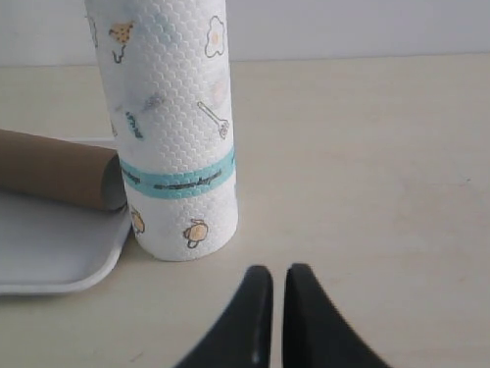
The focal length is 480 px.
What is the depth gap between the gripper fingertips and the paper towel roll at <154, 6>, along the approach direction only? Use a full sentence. In the gripper's forward direction, the gap from the tips to the paper towel roll at <154, 6> measures 17.7 centimetres.
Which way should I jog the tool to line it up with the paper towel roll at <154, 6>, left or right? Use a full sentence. The paper towel roll at <154, 6> lies to the gripper's left.
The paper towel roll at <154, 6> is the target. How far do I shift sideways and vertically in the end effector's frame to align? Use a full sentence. To center the paper towel roll at <154, 6> on the tool axis, the gripper moves 6.7 centimetres to the left and 6.3 centimetres up.
